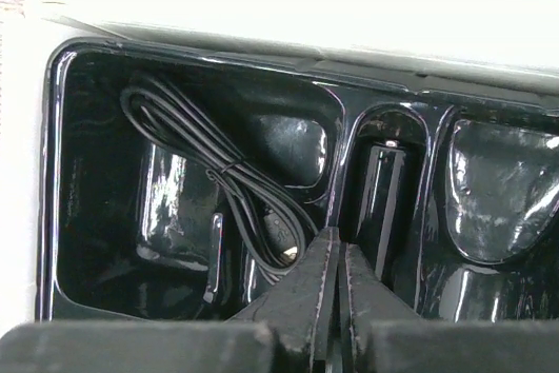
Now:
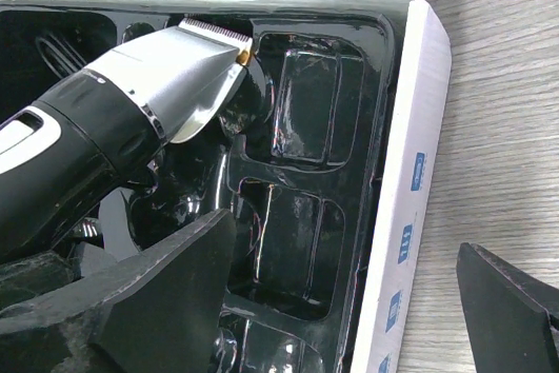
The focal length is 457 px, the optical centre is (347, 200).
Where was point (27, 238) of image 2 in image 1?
moved
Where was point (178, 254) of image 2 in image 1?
on the gripper
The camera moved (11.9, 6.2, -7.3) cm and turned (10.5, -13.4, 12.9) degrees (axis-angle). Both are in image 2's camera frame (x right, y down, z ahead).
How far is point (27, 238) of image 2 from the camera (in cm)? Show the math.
In image 1: it moved, so can't triangulate
Depth ≈ 14.5 cm
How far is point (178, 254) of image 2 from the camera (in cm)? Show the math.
In image 1: it moves with the camera, so can't triangulate
Depth ≈ 11.1 cm
